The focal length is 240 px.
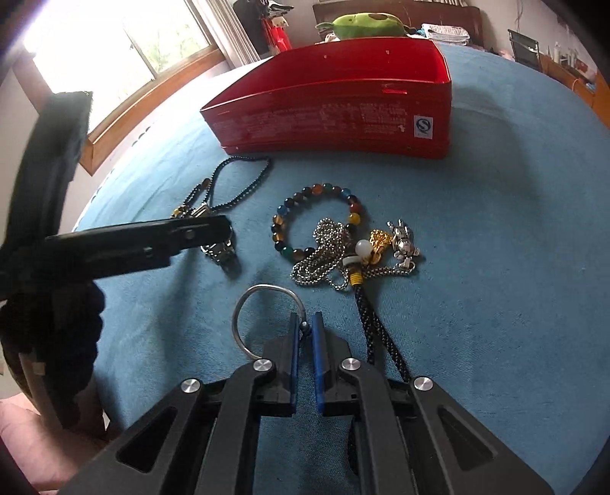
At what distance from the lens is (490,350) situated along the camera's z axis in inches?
3.55

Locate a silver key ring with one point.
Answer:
(263,316)

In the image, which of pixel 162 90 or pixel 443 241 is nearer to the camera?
pixel 443 241

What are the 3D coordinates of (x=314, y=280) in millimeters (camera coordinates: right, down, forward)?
(6, 13, 142)

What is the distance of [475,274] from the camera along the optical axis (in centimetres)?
11.2

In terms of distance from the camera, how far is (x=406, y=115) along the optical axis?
135 millimetres

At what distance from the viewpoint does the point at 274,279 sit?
15.2 centimetres

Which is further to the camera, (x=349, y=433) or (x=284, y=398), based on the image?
(x=349, y=433)

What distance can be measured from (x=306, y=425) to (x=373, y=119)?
0.688ft

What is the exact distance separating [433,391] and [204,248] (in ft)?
0.601

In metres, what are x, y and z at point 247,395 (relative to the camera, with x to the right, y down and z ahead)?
(-0.018, 0.042, 0.063)

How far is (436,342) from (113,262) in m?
0.163

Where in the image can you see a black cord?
[364, 311]

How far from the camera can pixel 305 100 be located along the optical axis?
0.516 ft

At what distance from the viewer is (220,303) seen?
15.6 cm

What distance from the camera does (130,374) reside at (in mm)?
150

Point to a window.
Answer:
(114, 45)

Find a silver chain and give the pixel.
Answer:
[324, 251]

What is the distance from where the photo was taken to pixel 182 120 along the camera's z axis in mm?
440

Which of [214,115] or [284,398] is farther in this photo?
[214,115]

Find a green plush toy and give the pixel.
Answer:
[365, 23]

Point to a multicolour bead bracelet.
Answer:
(316, 221)

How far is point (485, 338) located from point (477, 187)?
111mm
